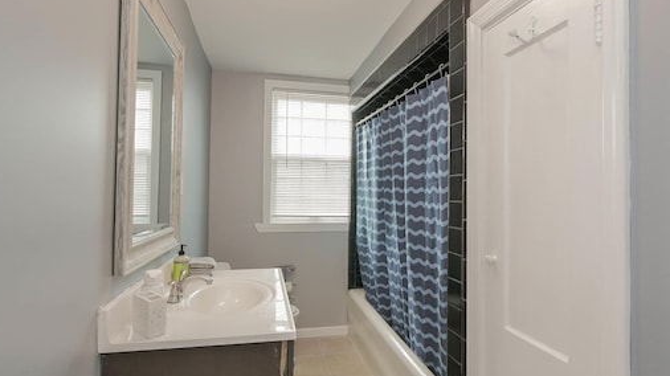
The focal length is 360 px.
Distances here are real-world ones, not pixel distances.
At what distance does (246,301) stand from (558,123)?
1.51 meters

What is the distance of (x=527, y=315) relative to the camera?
1.15 meters

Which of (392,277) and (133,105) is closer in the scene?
(133,105)

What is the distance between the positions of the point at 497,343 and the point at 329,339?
2292mm

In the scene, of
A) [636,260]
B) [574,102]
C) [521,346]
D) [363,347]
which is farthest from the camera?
[363,347]

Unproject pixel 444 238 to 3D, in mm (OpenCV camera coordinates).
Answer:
(532, 248, 1754)

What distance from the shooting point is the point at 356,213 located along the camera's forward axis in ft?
11.0

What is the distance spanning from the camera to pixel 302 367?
278 centimetres

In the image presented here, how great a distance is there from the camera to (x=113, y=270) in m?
1.18

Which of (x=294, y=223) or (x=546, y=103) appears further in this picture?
(x=294, y=223)

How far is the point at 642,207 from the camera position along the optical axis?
31.3 inches

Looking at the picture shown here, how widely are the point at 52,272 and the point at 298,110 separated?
2764 millimetres

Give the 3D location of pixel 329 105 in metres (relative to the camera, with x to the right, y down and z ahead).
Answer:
(-0.05, -0.79, 3.49)

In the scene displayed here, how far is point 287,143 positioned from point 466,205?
2212mm

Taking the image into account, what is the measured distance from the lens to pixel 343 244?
3446 mm

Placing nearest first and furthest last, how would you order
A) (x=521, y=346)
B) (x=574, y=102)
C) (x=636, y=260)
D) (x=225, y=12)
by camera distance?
(x=636, y=260), (x=574, y=102), (x=521, y=346), (x=225, y=12)

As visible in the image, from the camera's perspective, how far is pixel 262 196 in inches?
130

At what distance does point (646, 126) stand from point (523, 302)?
2.09ft

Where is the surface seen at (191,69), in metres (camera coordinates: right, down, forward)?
(-0.92, -0.76, 2.36)

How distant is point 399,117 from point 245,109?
4.97 feet

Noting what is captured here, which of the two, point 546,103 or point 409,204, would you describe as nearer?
point 546,103

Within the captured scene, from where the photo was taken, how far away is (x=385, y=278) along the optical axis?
2.79 metres

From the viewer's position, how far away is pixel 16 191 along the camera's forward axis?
2.29ft
